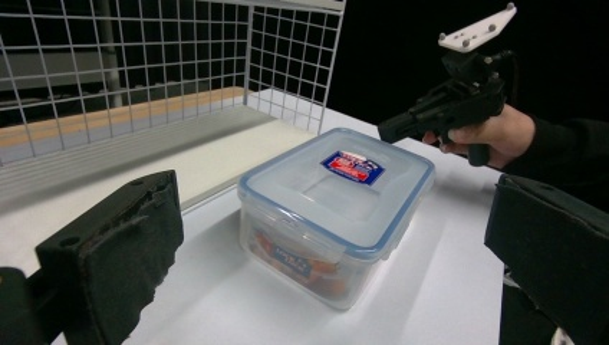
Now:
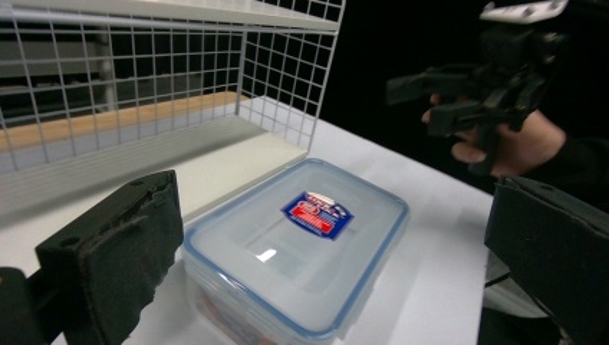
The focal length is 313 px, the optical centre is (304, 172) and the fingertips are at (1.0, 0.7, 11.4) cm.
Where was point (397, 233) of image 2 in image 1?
[428, 184]
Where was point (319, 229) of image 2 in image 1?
[356, 177]
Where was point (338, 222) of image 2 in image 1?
[372, 172]
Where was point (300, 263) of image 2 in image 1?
[344, 201]
